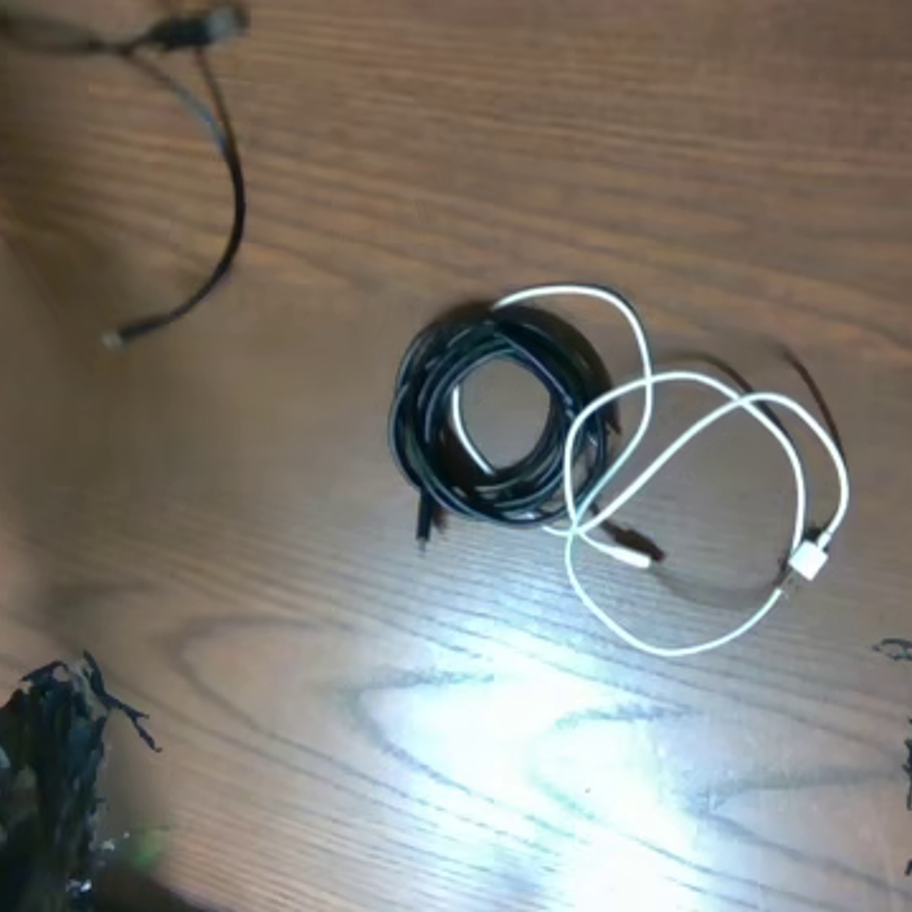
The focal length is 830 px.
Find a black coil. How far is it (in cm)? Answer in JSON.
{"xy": [480, 338], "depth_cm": 39.6}
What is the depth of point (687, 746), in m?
0.402
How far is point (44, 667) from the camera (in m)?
0.500
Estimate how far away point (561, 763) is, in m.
0.419
